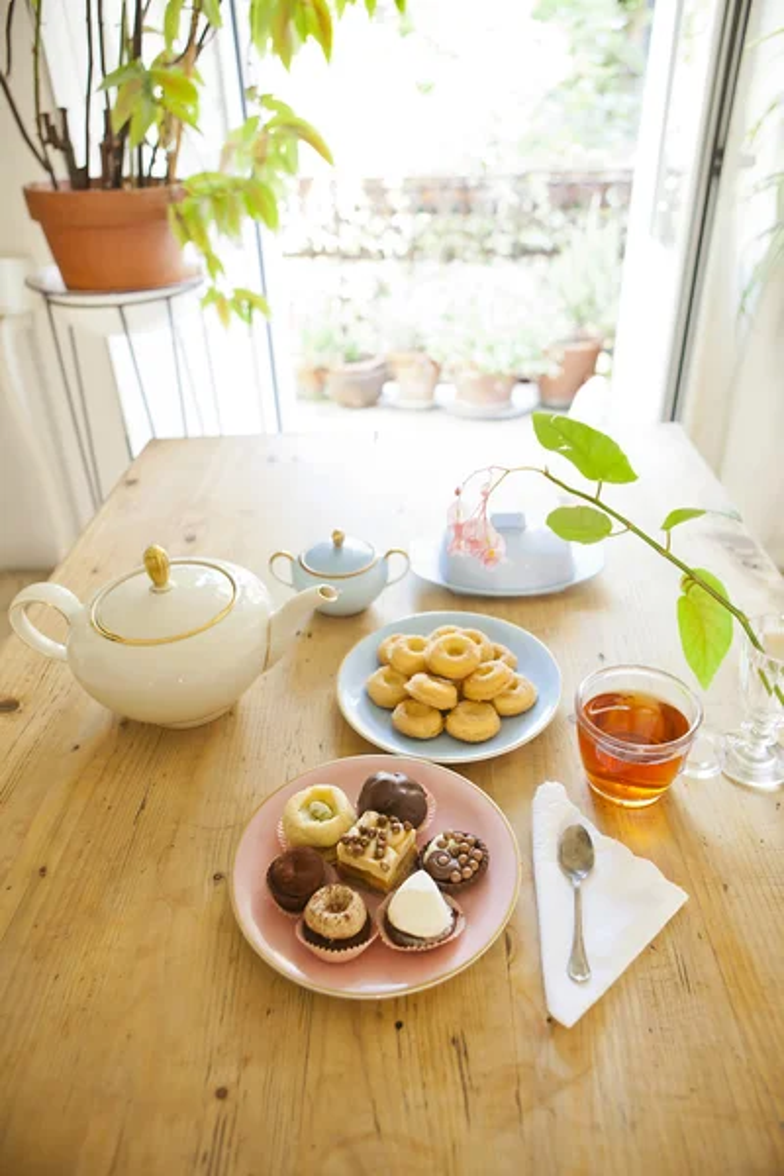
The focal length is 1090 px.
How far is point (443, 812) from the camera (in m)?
0.798
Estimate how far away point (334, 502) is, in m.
1.242
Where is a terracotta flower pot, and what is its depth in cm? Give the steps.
Position in the image: (110, 236)
Endpoints: (28, 208), (191, 269)
Span in pixels = √((191 - 28)² + (269 - 208)²) = 174 px
True span ≈ 23.8 cm
Depth = focal length · true span / span in pixels = 1090 · 23.8 / 174 = 149.1 cm
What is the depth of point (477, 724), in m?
0.863
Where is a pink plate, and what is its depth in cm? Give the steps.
Position in the image: (379, 957)
Endpoints: (238, 918), (518, 853)
Span in pixels = √((518 - 238)² + (918 - 853)²) = 287 px
True span ≈ 19.1 cm
Depth = focal length · true span / span in pixels = 1090 · 19.1 / 287 = 72.5 cm
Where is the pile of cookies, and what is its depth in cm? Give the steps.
Position in the image: (449, 685)
Endpoints: (371, 675), (536, 694)
Span in pixels = √((536 - 371)² + (694 - 675)²) = 166 px
True span ≈ 13.5 cm
Depth = focal length · true span / span in pixels = 1090 · 13.5 / 166 = 88.6 cm
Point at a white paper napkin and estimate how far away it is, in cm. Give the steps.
Position in the image: (604, 906)
Endpoints: (561, 784), (602, 994)
Span in pixels = √((602 - 561)² + (994 - 784)²) = 214 px
True span ≈ 14.4 cm
Depth = focal length · true span / span in pixels = 1090 · 14.4 / 214 = 73.3 cm
